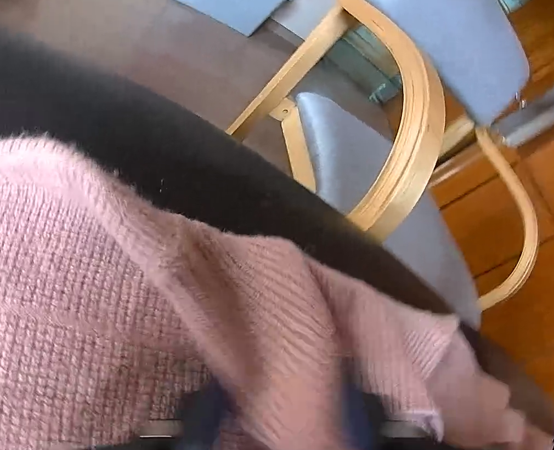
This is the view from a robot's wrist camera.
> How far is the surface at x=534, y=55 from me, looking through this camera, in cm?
146 centimeters
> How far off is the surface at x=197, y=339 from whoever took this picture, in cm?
12 centimeters
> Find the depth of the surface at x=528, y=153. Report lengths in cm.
113 centimeters
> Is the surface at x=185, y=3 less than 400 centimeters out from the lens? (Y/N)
Y
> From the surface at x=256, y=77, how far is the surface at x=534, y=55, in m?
1.72 meters
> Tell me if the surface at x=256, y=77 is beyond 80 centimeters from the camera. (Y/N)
Y
